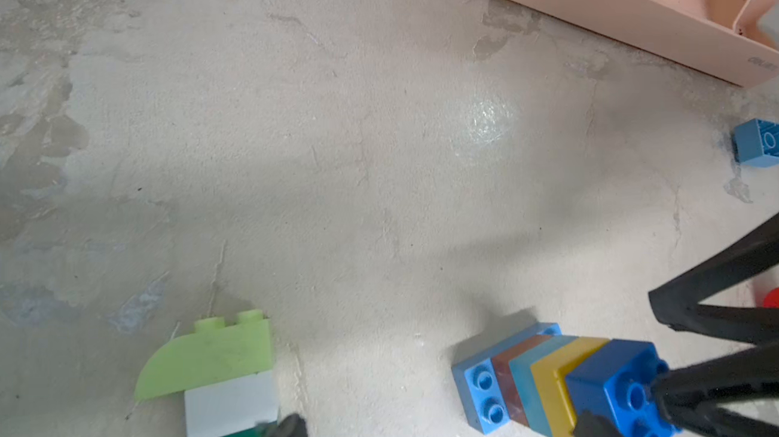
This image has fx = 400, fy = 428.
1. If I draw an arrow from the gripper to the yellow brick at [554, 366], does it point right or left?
right
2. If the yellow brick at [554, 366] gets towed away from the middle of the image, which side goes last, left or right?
left
